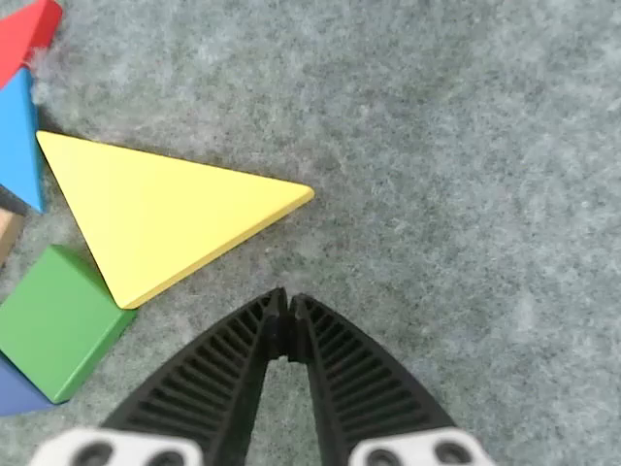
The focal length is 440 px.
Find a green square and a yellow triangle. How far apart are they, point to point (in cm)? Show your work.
Green square: at (58, 325), depth ≈ 13.5 cm
Yellow triangle: at (165, 222), depth ≈ 13.5 cm
Gap across the image ≈ 4.6 cm
Depth gap = 13.5 - 13.5 = 0.0 cm
Distance = √(gap across the image² + depth gap²) = √(4.6² + 0.0²) = 4.6 cm
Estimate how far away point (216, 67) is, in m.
0.15
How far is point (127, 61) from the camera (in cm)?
15.2
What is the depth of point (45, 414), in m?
0.14
